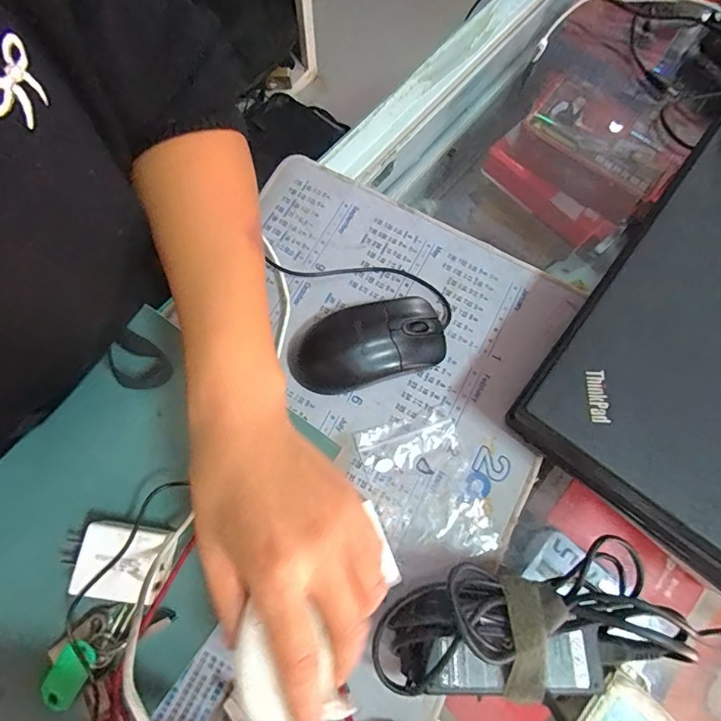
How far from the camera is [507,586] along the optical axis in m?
0.27

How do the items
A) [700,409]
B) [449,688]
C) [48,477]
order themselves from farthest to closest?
[48,477] > [700,409] > [449,688]

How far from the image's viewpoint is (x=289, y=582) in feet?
0.63

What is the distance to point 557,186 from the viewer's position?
0.52 meters

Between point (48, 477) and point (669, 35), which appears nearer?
point (48, 477)

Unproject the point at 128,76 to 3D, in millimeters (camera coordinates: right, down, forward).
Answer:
(-104, -127, 204)

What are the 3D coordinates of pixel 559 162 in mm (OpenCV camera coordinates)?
(220, -219, 501)

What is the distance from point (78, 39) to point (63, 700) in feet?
1.15

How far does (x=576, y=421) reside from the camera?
27.3 cm

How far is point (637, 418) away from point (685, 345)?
59mm

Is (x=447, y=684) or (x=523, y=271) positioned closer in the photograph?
(x=447, y=684)

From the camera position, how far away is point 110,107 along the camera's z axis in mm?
216

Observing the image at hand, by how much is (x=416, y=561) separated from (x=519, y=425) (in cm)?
11.3

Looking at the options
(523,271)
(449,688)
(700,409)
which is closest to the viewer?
(449,688)

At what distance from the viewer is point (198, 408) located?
0.23 metres

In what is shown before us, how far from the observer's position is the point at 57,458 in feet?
1.03

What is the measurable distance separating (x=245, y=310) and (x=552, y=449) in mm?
207

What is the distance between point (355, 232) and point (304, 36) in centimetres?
134.0

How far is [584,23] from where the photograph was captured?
47.7cm

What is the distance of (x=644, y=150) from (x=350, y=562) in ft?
1.65

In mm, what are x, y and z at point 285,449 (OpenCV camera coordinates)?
(-36, 43, 224)

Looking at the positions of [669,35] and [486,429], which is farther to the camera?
[669,35]

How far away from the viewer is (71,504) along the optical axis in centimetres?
31.1
